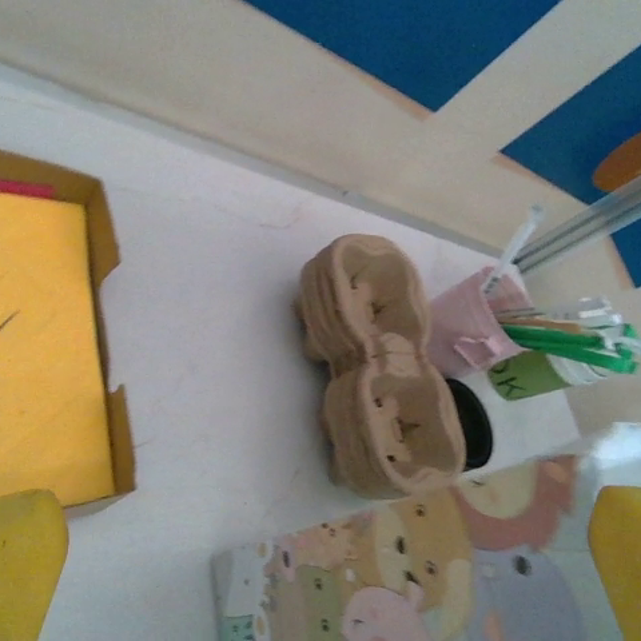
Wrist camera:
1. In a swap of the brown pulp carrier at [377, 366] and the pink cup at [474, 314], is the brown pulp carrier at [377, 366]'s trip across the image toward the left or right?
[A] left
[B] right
B
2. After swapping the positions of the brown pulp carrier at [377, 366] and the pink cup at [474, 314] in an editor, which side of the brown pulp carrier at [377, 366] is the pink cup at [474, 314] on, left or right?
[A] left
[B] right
A
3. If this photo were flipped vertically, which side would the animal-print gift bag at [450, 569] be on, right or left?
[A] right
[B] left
A
